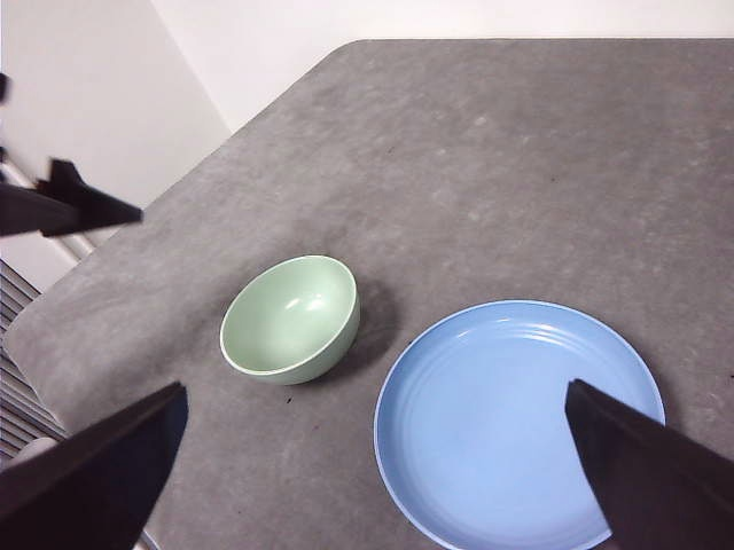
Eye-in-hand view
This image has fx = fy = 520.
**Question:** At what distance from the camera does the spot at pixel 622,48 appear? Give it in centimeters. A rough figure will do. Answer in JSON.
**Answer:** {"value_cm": 67}

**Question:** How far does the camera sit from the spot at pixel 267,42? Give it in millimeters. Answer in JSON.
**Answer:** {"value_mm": 1112}

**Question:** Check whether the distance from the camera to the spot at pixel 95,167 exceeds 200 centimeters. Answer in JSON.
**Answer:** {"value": false}

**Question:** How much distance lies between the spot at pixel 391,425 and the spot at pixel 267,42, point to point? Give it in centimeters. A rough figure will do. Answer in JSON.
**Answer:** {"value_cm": 97}

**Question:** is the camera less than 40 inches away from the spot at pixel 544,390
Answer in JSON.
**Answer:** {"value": true}

